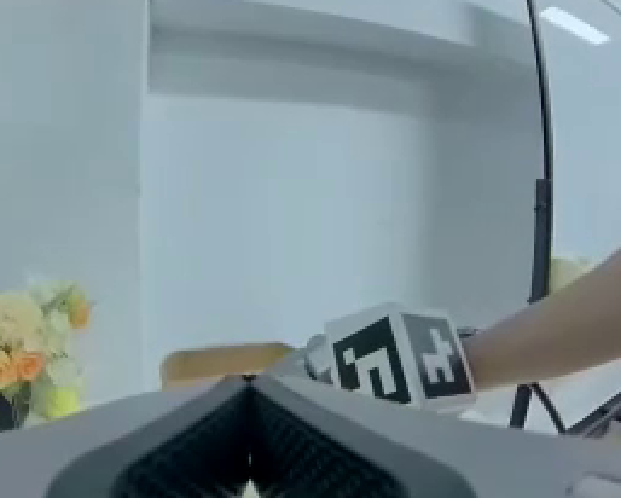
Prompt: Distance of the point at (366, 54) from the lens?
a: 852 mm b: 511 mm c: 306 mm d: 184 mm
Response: a: 852 mm

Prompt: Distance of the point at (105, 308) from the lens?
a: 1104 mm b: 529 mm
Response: b: 529 mm

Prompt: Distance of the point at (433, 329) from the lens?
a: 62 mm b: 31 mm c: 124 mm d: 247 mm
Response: d: 247 mm

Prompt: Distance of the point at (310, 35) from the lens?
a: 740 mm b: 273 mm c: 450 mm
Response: a: 740 mm

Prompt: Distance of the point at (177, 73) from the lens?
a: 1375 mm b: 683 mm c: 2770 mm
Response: b: 683 mm

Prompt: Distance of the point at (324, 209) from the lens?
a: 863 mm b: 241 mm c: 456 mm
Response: a: 863 mm

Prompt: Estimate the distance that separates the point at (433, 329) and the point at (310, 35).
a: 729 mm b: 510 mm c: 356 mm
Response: a: 729 mm

